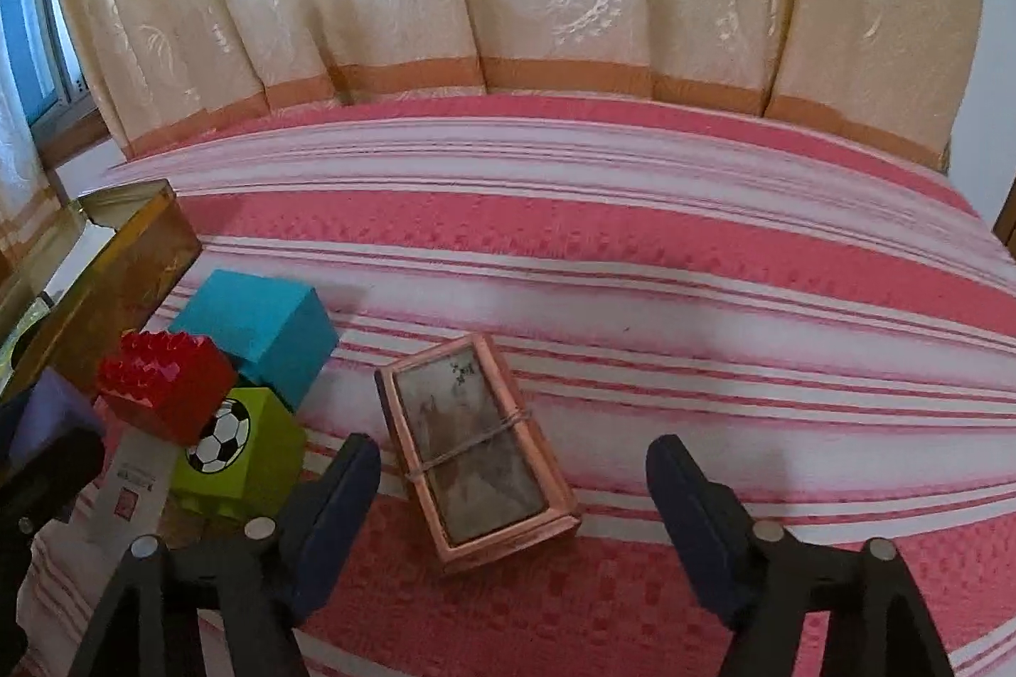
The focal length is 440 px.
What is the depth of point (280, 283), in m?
0.152
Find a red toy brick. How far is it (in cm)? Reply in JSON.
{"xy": [164, 381], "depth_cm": 9.7}
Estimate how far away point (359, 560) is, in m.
0.112
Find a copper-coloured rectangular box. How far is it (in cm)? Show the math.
Position in the image: (480, 468)
Edges: (407, 477), (538, 426)
Apparent size = sqrt((538 - 407)**2 + (477 - 426)**2) = 141 px
Real size ~ 4.0 cm
Depth = focal length * real size / apparent size = 440 * 4.0 / 141 = 12.5 cm
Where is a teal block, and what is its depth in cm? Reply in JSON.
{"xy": [275, 330], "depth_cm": 13.6}
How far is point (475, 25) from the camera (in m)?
0.320
